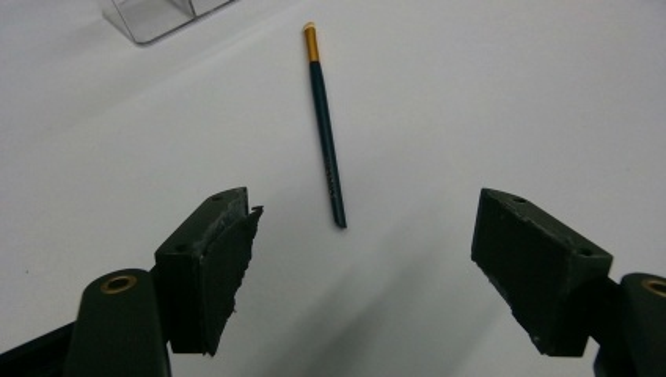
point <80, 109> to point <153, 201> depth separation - 0.03 m
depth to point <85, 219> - 0.16 m
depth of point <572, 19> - 0.24 m
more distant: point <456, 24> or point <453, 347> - point <456, 24>
